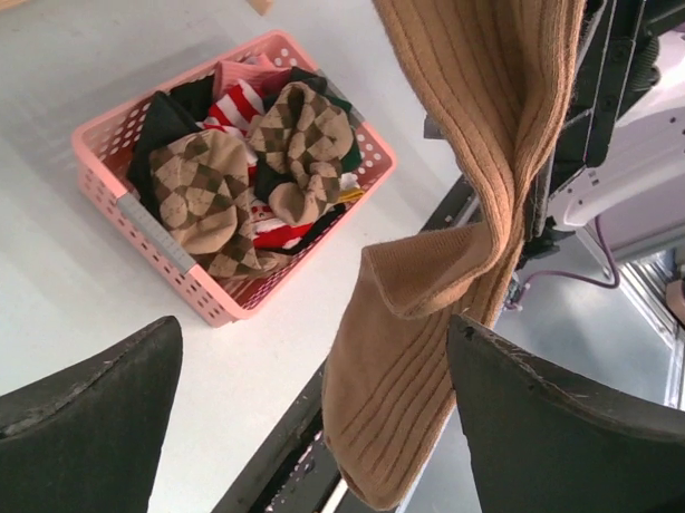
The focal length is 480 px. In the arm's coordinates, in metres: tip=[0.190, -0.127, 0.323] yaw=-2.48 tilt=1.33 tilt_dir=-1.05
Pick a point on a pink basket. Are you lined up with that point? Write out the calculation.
Pink basket: pixel (225, 301)
Going straight down, the gripper lands at: (135, 423)
Gap right in the image ≈ 0.045 m
Gap up in the image ≈ 0.090 m
Image right, in the arm's axes = (cos(yaw), sin(yaw)) = (cos(-2.48), sin(-2.48)) = (-0.789, -0.614)
Image up, in the arm's axes = (-sin(yaw), cos(yaw)) = (0.614, -0.789)
Move = gap right * image right + gap up * image up = 0.045 * (-0.789, -0.614) + 0.090 * (0.614, -0.789) = (0.020, -0.099) m
New position = tip + move = (0.190, -0.127) + (0.020, -0.099) = (0.210, -0.226) m
Distance to move = sqrt(0.020^2 + (-0.099)^2) = 0.101 m
Lined up (within 0.02 m)? 0.101 >= 0.02, so no
